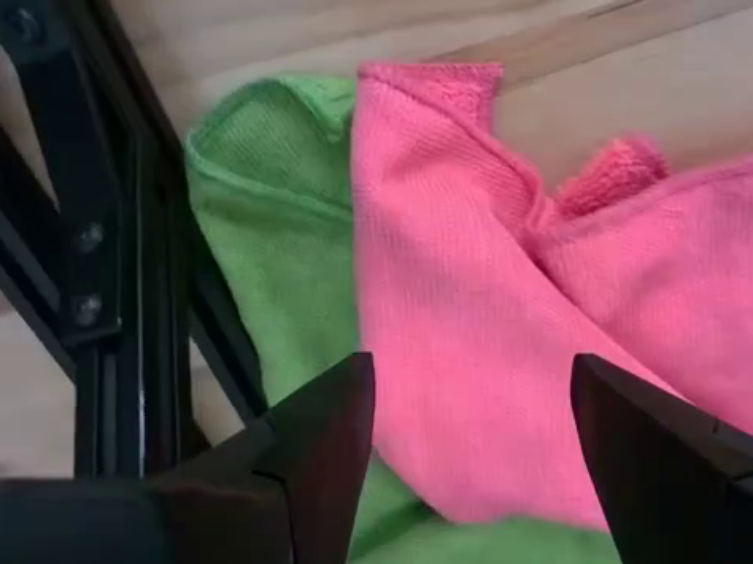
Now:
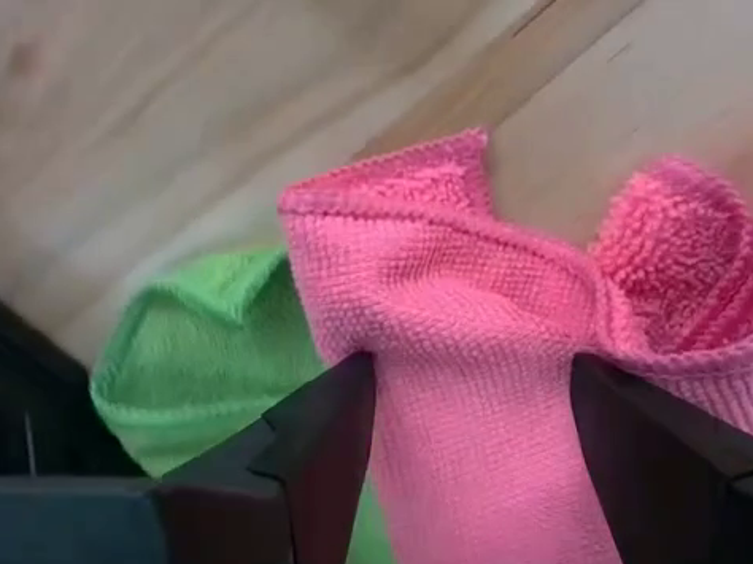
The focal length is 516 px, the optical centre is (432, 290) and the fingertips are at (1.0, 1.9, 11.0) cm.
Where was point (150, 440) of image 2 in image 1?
[221, 194]
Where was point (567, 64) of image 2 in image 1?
[612, 51]
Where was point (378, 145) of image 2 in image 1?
[463, 53]
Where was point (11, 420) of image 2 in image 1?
[129, 133]
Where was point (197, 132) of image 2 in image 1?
out of view
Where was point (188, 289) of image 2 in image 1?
[305, 91]
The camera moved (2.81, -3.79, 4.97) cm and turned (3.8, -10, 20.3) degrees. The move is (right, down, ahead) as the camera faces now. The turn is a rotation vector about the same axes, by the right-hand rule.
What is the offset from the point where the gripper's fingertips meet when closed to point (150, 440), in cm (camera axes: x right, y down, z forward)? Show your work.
In image 1: (221, 194)
Lens distortion: small
Corrected for the turn = (221, 194) rotated by (-3.8, 10, -20.3) degrees = (307, 292)
Disparity in x = 307 − 150 = 157 px
Pixels from centre = 307 − 432 = -125 px
Depth = (focal length × move right − pixels from centre × move ahead) / disparity = (516 × 2.81 − (-125) × 4.97) / 157 = (1449.96 − (-621.25)) / 157 = 2071.21 / 157 = 13.2 cm
Right of the camera = (x − centre x) × depth / focal length = (150 − 432) × 13.2 / 516 = -7.2 cm
Down from the camera = (y − centre y) × depth / focal length = (440 − 290) × 13.2 / 516 = 3.8 cm
From the fingertips = (right, down, depth) − fingertips = (-7.2, 3.8, 13.2) − (1.0, 1.9, 11.0) = (-8.2, 1.9, 2.2) cm
Would the fingertips close on that exact spot? no
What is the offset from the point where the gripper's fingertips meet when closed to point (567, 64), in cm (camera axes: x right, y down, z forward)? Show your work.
In image 1: (612, 51)
Lens distortion: small
Corrected for the turn = (612, 51) rotated by (-3.8, 10, -20.3) degrees = (616, 13)
Disparity in y = 13 − 64 = -51 px
Pixels from centre = 13 − 290 = -277 px
Depth = (focal length × move down − pixels from centre × move ahead) / disparity = (516 × (-3.79) − (-277) × 4.97) / (-51) = (-1955.64 − (-1376.69)) / (-51) = -578.95 / (-51) = 11.4 cm
Right of the camera = (x − centre x) × depth / focal length = (567 − 432) × 11.4 / 516 = 3.0 cm
Down from the camera = (y − centre y) × depth / focal length = (64 − 290) × 11.4 / 516 = -5.0 cm
From the fingertips = (right, down, depth) − fingertips = (3.0, -5.0, 11.4) − (1.0, 1.9, 11.0) = (2.0, -6.9, 0.4) cm
Would the fingertips close on that exact spot? no
